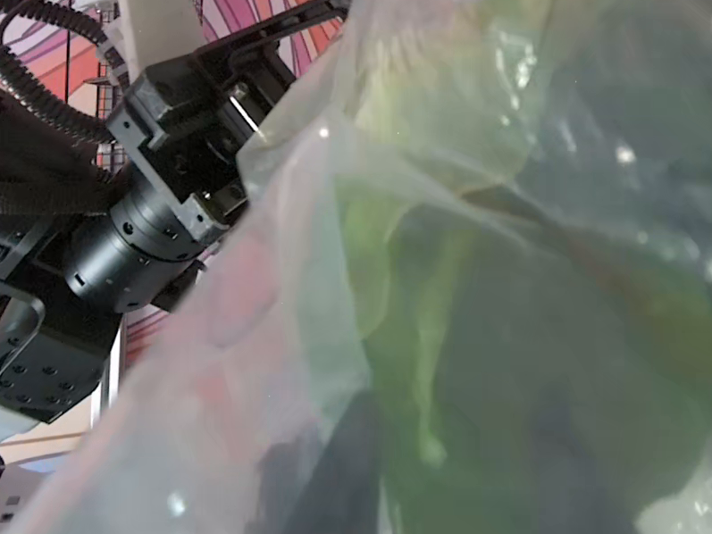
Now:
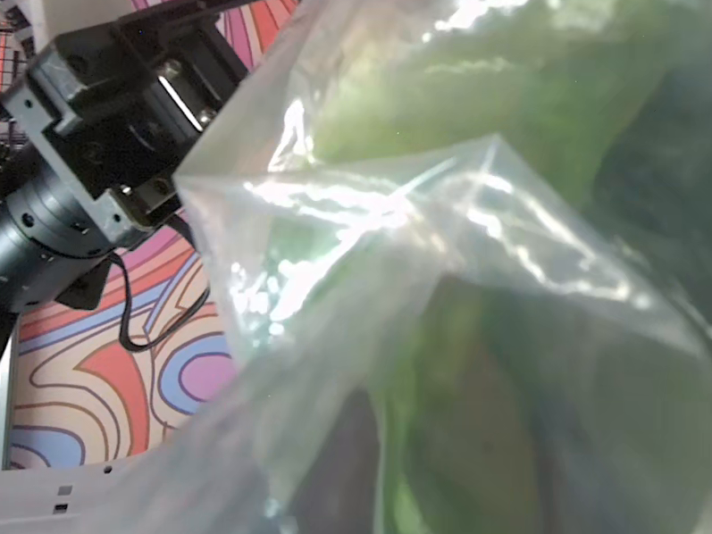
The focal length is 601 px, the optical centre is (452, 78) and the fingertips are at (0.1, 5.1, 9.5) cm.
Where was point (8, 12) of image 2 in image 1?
[107, 53]
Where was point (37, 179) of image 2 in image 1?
[134, 192]
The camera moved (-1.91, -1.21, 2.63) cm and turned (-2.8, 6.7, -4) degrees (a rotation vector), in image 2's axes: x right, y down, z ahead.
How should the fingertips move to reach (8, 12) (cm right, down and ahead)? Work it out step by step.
Match in image 1: (107, 53)
Lens distortion: small, but non-square pixels can throw off triangulation
Depth by eye ≈ 23.1 cm
Right of the camera = (x - centre x) × depth / focal length = (8 - 452) × 23.1 / 601 = -17.1 cm
Down from the camera = (y - centre y) × depth / focal length = (12 - 78) × 23.1 / 601 = -2.5 cm
From the fingertips = (right, down, depth) - fingertips = (-17.1, -2.5, 23.1) - (0.1, 5.1, 9.5) = (-17.2, -7.6, 13.6) cm
Between the fingers? no
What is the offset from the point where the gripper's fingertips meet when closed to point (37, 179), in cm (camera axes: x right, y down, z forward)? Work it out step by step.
Match in image 1: (134, 192)
Lens distortion: small
Corrected for the turn = (134, 192) rotated by (2.8, -6.7, 4) degrees = (34, 143)
Disparity in y = 143 - 179 = -36 px
Pixels from centre = 143 - 78 = 65 px
Depth = (focal length × move down - pixels from centre × move ahead) / disparity = (601 × (-1.21) - 65 × 2.63) / (-36) = (-727.21 - 170.95) / (-36) = -898.16 / (-36) = 24.9 cm
Right of the camera ≈ -17.2 cm
Down from the camera ≈ 3.9 cm
From the fingertips = (right, down, depth) - fingertips = (-17.2, 3.9, 24.9) - (0.1, 5.1, 9.5) = (-17.3, -1.2, 15.4) cm
Between the fingers? no
